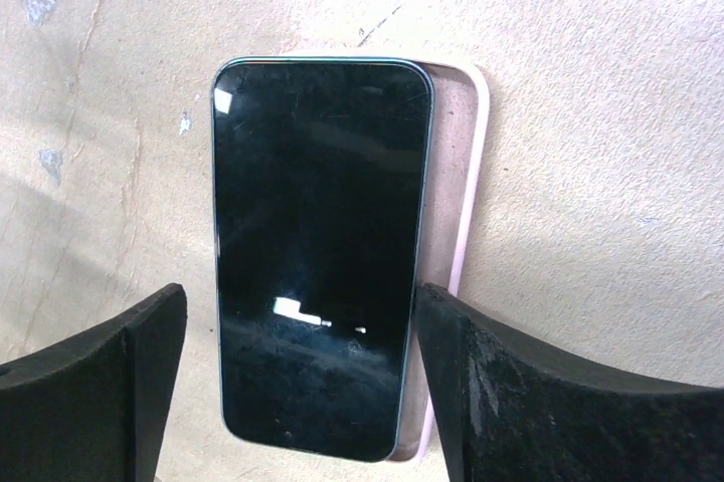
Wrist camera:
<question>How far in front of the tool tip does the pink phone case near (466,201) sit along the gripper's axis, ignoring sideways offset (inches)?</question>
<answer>0.8in</answer>
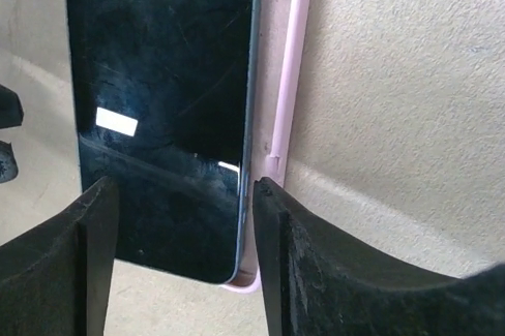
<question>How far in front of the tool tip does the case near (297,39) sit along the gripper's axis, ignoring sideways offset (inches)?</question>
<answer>1.4in</answer>
